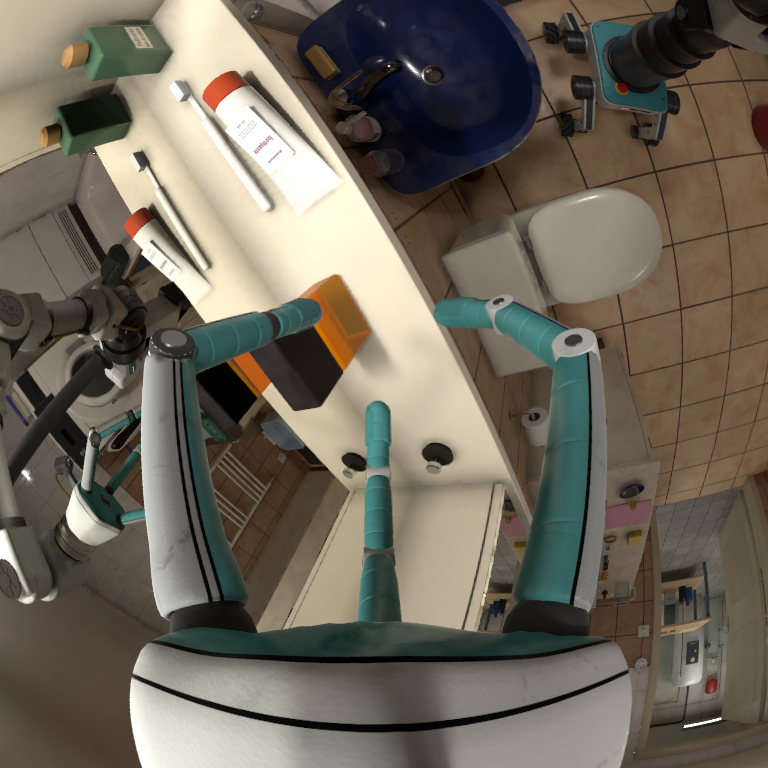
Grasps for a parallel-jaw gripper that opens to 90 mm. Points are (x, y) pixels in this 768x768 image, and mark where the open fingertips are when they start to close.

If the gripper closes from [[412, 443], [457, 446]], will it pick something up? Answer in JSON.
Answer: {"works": false, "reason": "slips"}

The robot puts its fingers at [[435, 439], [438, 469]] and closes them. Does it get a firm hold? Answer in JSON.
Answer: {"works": true}

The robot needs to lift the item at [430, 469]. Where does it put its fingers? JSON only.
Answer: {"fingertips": [[413, 447], [462, 461]]}

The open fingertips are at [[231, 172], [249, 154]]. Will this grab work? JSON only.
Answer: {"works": true}

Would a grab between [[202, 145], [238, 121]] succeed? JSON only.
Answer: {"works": false, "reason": "blocked"}

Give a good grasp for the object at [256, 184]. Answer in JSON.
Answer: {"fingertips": [[213, 150], [232, 127]]}

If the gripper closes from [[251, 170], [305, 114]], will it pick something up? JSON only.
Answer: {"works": true}

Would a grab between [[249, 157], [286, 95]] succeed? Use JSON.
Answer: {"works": true}

